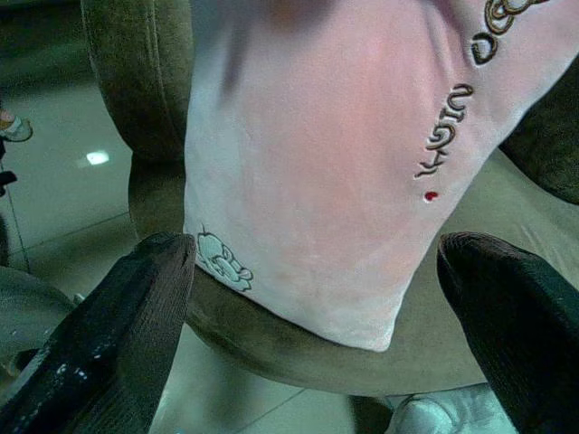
Can you tell how far the pillow @ (x=316, y=164) is from the camera?
A) 50.4 centimeters B) 24.6 centimeters

B

Ranking the spot at (x=537, y=70) and the spot at (x=148, y=317) by distance from the camera, which comes out farther?
A) the spot at (x=537, y=70) B) the spot at (x=148, y=317)

A

Report the point-to-point distance between the pillow @ (x=316, y=164) and the spot at (x=522, y=306).
A) 30.4 centimeters B) 18.5 centimeters

B

How far into the scene is the spot at (x=315, y=311), counting from the camera?
A) 67.4 centimeters B) 36.3 centimeters

B

Please tell me the depth of the spot at (x=522, y=306) as seen from the camera.
A) 7.0 centimeters B) 14.3 centimeters

A

Which lies at a shorter distance from the camera: the spot at (x=322, y=237) or the spot at (x=290, y=357)?
A) the spot at (x=322, y=237) B) the spot at (x=290, y=357)

A

Quick sanity check: the spot at (x=553, y=391) more than 15 centimeters out from the camera?
A) Yes B) No

B

How much distance lies between the spot at (x=315, y=311) and the spot at (x=553, y=391), point to point?
A) 43.9 centimeters B) 30.7 centimeters

B

